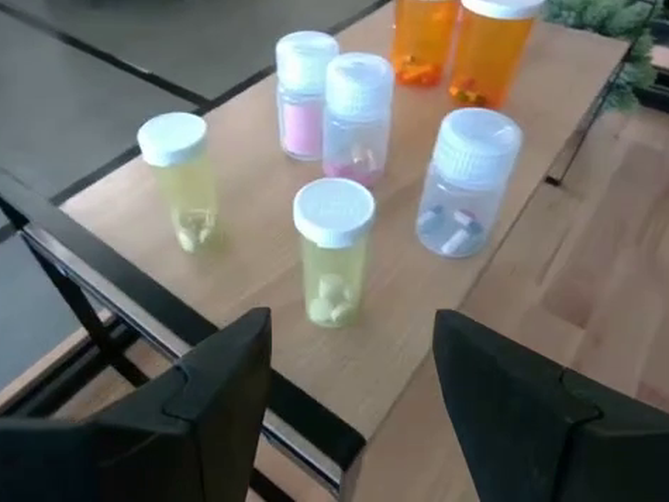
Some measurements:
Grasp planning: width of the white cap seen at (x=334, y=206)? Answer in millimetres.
26 mm
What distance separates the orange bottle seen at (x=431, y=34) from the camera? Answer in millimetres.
289 mm
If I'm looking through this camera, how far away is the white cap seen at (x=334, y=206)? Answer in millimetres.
150 mm
